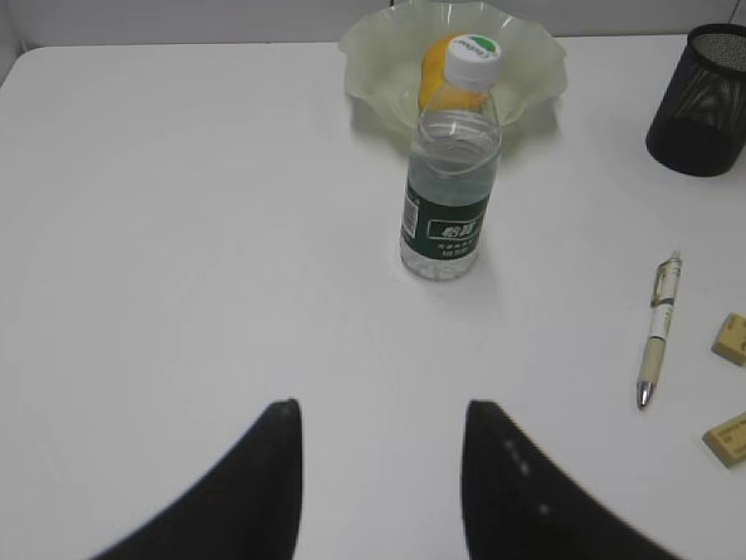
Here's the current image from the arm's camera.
Sorting the bottle seen at (456, 151) and the yellow eraser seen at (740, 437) by pixel row counted from the top, smallest first, which ends up first in the list: the yellow eraser or the bottle seen at (456, 151)?
The bottle
To find the bottle seen at (456, 151) in the image after spotting the yellow eraser, should I look left or right?
Left
To give the yellow eraser more sideways clearance from the bottle seen at (456, 151), which way should the yellow eraser be slid in the image, left or right?
Right
If a horizontal line sweeps up the photo from its bottom edge, which would it touch first, the bottle seen at (456, 151) or the yellow eraser?
The yellow eraser
